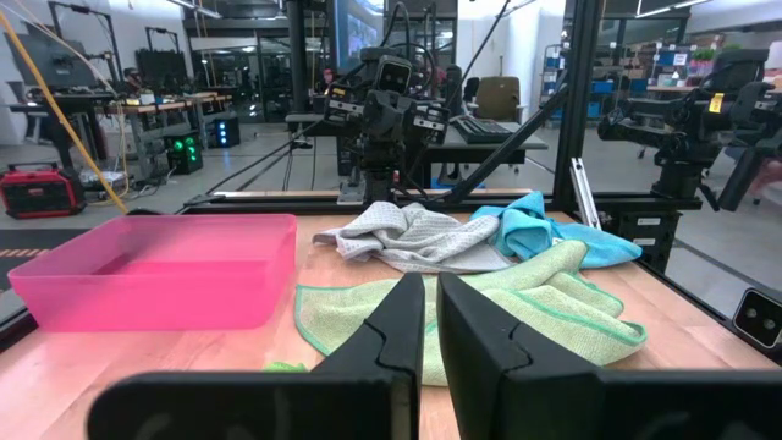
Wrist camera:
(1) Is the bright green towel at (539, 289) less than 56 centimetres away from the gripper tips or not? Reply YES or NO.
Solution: YES
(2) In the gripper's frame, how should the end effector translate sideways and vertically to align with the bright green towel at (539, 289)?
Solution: right by 13.1 centimetres, then down by 13.7 centimetres
